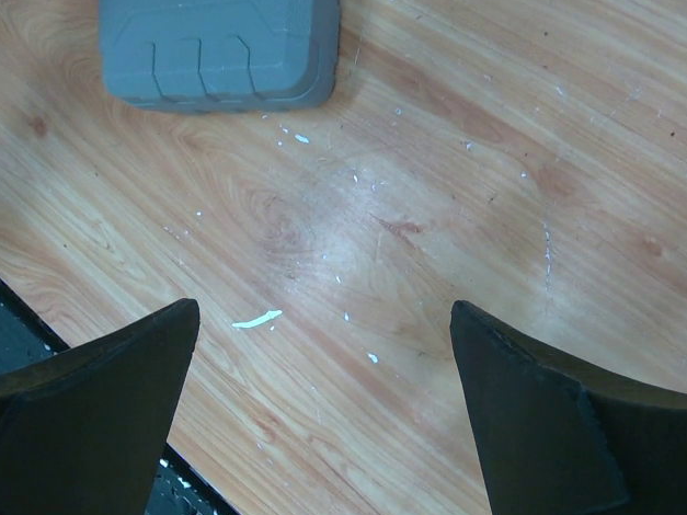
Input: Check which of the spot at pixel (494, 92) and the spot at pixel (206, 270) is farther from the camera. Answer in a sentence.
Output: Ranking the spot at pixel (494, 92) and the spot at pixel (206, 270) by depth, the farther comes out as the spot at pixel (206, 270).
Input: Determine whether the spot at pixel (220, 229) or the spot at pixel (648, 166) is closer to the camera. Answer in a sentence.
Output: From the camera's viewpoint, the closer of the spot at pixel (220, 229) and the spot at pixel (648, 166) is the spot at pixel (648, 166).
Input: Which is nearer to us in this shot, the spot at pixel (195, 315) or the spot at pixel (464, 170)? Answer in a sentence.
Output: Of the spot at pixel (195, 315) and the spot at pixel (464, 170), the camera is closer to the spot at pixel (195, 315).
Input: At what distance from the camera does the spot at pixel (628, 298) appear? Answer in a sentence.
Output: The spot at pixel (628, 298) lies at roughly 19.3 cm from the camera.
